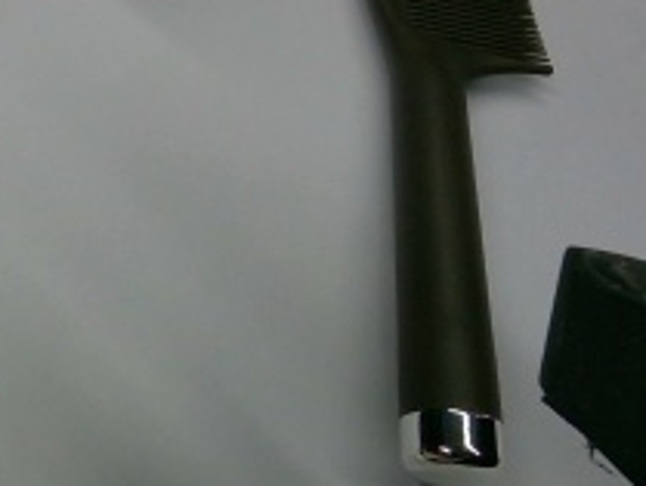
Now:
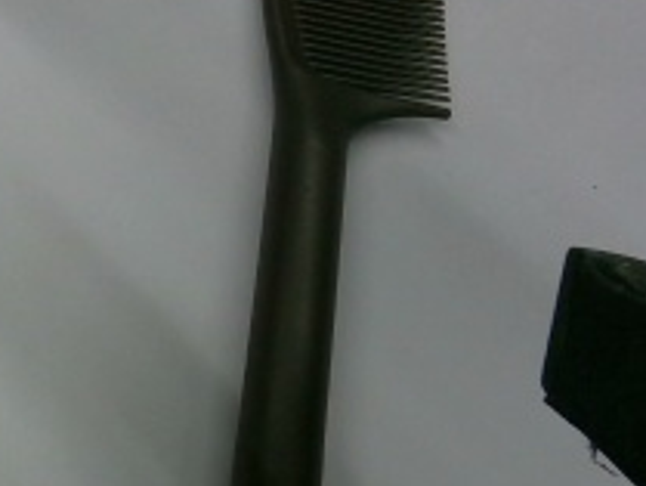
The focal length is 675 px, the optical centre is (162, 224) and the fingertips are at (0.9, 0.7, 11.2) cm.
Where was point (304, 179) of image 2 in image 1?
[432, 109]
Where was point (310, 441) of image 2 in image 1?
[478, 322]
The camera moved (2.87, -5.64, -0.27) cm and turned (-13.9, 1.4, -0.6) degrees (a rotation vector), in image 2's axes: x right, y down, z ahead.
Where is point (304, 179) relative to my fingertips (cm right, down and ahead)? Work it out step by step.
In image 1: (432, 109)
Lens distortion: small
Without the rotation = (432, 109) rotated by (13.9, -1.4, 0.6) degrees = (434, -65)
Shift in y = -65 - 179 = -244 px
Pixels from centre = -65 - 224 = -289 px
Depth = (focal length · move down - pixels from centre · move ahead) / shift = (675 · (-5.64) - (-289) · (-0.27)) / (-244) = (-3807 - 78.03) / (-244) = -3885.03 / (-244) = 15.9 cm
Right of the camera = (x - centre x) · depth / focal length = (304 - 162) · 15.9 / 675 = 3.3 cm
Down from the camera = (y - centre y) · depth / focal length = (179 - 224) · 15.9 / 675 = -1.1 cm
From the fingertips = (right, down, depth) - fingertips = (3.3, -1.1, 15.9) - (0.9, 0.7, 11.2) = (2.4, -1.8, 4.7) cm
If I closed now, would that point be between the fingertips? no
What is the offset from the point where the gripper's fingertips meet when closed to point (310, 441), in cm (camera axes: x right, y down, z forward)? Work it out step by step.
In image 1: (478, 322)
Lens distortion: small
Without the rotation = (478, 322) rotated by (13.9, -1.4, 0.6) degrees = (456, 160)
Shift in y = 160 - 441 = -281 px
Pixels from centre = 160 - 224 = -64 px
Depth = (focal length · move down - pixels from centre · move ahead) / shift = (675 · (-5.64) - (-64) · (-0.27)) / (-281) = (-3807 - 17.28) / (-281) = -3824.28 / (-281) = 13.6 cm
Right of the camera = (x - centre x) · depth / focal length = (310 - 162) · 13.6 / 675 = 3.0 cm
Down from the camera = (y - centre y) · depth / focal length = (441 - 224) · 13.6 / 675 = 4.4 cm
From the fingertips = (right, down, depth) - fingertips = (3.0, 4.4, 13.6) - (0.9, 0.7, 11.2) = (2.1, 3.7, 2.4) cm
If I closed now, would that point be between the fingertips? no
